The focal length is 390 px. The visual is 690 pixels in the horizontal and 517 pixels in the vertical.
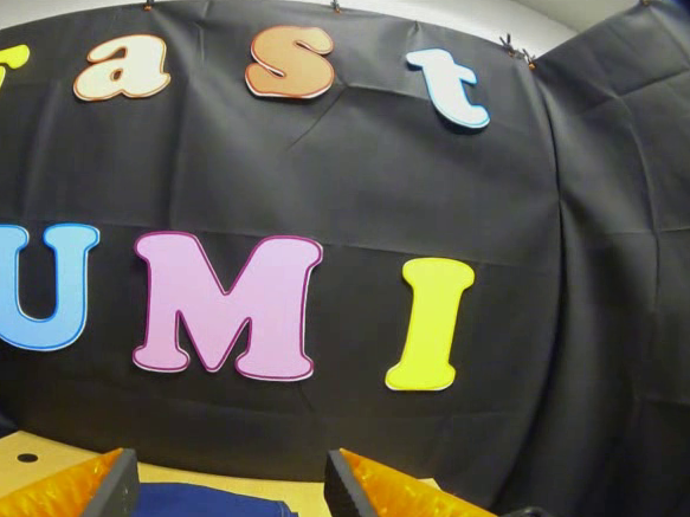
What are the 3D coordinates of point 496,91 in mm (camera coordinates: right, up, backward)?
(475, 534, -947)

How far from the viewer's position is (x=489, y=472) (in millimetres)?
810

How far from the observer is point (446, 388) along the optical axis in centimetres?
79.5

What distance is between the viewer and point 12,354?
23.65 inches

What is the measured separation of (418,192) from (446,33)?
64.1 centimetres

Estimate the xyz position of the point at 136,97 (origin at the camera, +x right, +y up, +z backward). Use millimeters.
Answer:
(-450, 445, -714)

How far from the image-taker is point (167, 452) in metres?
0.678

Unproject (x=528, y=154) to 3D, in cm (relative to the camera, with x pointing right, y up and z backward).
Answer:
(52.5, 31.9, -92.9)

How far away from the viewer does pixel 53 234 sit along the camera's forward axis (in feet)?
2.121

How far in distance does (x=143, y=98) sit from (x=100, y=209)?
32.0cm

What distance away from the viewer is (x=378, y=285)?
0.777 meters

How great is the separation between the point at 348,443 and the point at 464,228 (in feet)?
1.932

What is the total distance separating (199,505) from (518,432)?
0.794 metres

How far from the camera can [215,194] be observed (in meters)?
0.726

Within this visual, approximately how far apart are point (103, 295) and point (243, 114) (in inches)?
21.54

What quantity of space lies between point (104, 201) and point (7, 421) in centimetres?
73.6

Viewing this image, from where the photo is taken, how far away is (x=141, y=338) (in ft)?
2.231

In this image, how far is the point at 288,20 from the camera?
0.823 m
